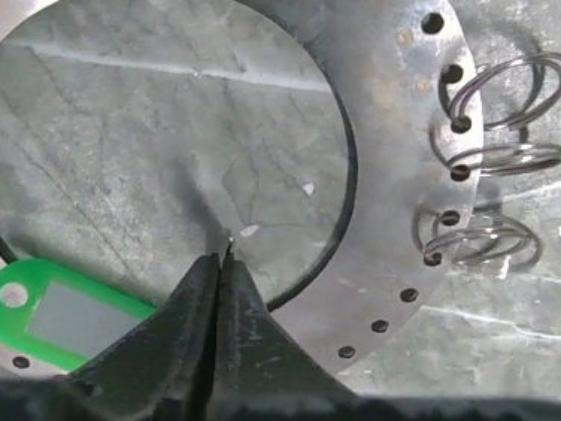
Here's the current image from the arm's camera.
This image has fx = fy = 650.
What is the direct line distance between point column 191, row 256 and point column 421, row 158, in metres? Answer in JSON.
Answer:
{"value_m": 0.058}
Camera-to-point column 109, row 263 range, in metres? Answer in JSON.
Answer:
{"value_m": 0.153}
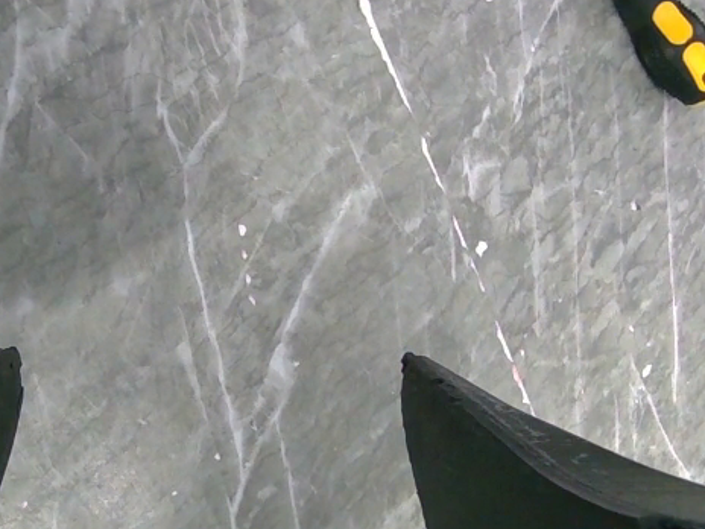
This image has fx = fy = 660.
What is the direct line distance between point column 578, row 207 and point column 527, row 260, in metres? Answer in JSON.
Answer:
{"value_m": 0.045}
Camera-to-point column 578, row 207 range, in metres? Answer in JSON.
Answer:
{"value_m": 0.376}
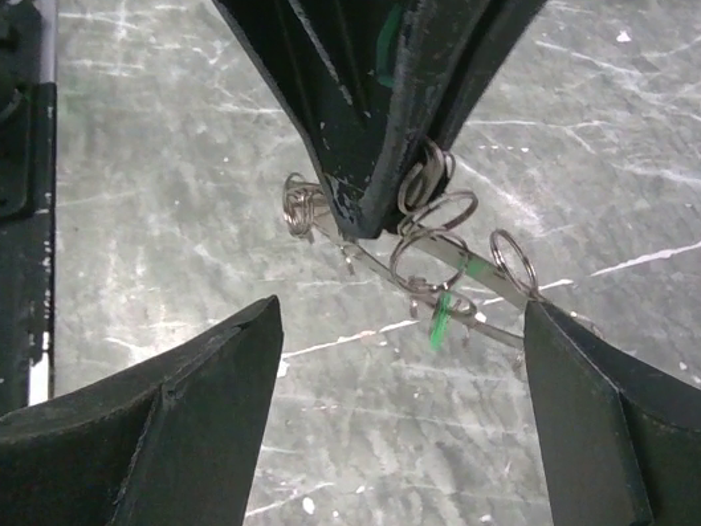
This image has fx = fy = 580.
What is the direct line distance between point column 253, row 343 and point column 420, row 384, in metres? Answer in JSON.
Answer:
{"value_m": 0.221}
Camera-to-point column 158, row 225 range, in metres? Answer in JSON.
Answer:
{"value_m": 0.402}
